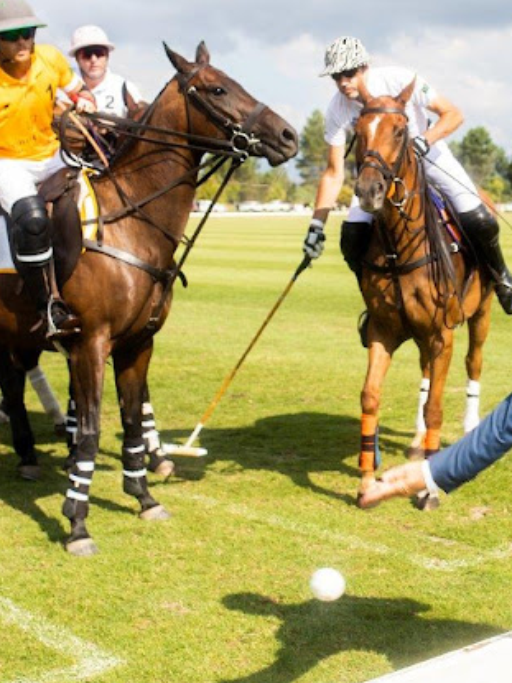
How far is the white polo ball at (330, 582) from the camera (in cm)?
466.4
